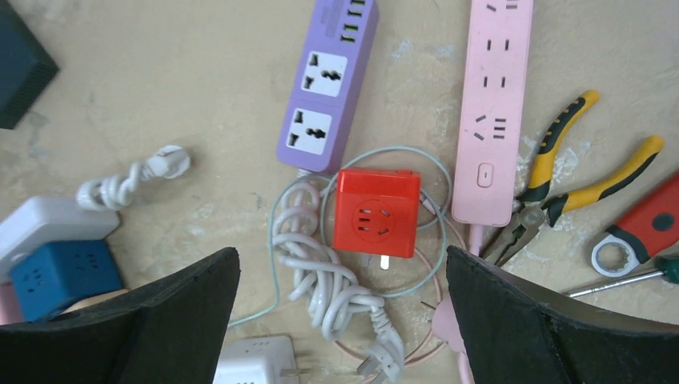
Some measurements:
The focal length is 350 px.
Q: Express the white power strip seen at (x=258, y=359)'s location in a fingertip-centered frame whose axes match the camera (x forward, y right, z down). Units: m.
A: (0.135, -0.070, 0.107)
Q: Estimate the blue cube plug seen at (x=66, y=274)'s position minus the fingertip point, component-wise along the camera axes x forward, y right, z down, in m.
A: (0.175, -0.261, 0.047)
